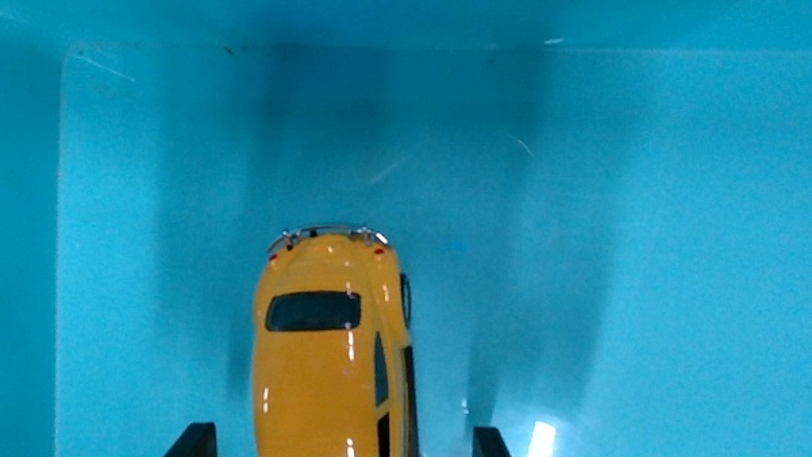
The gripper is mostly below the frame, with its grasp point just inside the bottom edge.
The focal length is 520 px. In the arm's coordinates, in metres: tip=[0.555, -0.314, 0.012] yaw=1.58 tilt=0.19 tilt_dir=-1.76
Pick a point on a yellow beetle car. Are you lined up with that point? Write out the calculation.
Yellow beetle car: pixel (334, 395)
Where the gripper would land: (348, 445)
Gap right in the image ≈ 0.002 m
Gap up in the image ≈ 0.025 m
Image right, in the arm's axes = (cos(yaw), sin(yaw)) = (cos(1.58), sin(1.58)) = (-0.009, 1.000)
Image up, in the arm's axes = (-sin(yaw), cos(yaw)) = (-1.000, -0.009)
Move = gap right * image right + gap up * image up = 0.002 * (-0.009, 1.000) + 0.025 * (-1.000, -0.009) = (-0.025, 0.002) m
Goal = tip + move = (0.555, -0.314) + (-0.025, 0.002) = (0.530, -0.312) m
Length of the move = sqrt((-0.025)^2 + 0.002^2) = 0.025 m
Lined up (within 0.02 m)? 0.025 >= 0.02, so no
